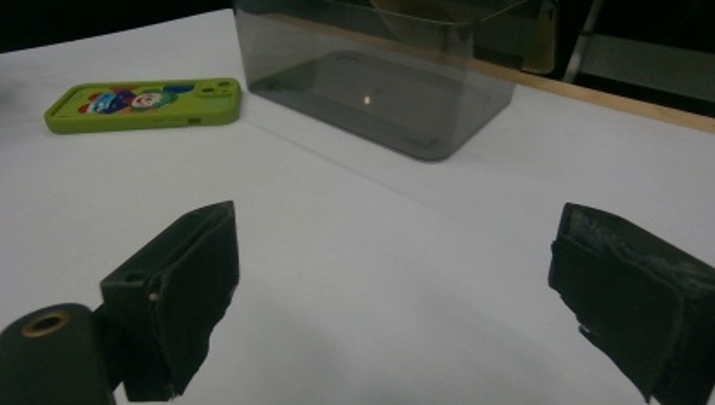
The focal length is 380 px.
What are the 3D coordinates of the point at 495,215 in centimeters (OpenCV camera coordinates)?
(8.8, 0.8, 23.9)

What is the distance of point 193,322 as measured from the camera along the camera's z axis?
7.0cm

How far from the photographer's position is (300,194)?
0.824 ft

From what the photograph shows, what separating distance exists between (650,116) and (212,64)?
1.500 ft

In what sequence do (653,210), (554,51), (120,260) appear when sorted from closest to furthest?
(120,260)
(653,210)
(554,51)

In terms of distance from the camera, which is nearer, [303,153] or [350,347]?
[350,347]

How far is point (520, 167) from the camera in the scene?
282 mm

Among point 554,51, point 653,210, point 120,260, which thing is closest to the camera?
point 120,260

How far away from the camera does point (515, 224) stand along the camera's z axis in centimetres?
23.3

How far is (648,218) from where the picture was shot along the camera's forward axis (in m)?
0.239

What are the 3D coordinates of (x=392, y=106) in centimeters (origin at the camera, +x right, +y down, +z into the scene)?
(2.5, -7.0, 27.4)

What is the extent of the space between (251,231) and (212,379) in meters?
0.089

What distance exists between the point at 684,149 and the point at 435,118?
221mm

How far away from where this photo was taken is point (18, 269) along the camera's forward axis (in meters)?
0.198

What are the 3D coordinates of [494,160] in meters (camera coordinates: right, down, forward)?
(0.105, -0.033, 0.288)

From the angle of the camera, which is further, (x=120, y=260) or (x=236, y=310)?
(x=120, y=260)

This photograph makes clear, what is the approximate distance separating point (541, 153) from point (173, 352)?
0.301 m

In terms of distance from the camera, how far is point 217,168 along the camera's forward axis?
27.2 cm

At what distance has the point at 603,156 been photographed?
297 mm

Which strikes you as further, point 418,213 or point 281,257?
point 418,213

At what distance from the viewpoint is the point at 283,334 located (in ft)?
0.564

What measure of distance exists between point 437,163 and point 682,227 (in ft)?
0.520

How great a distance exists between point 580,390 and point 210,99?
0.333 m
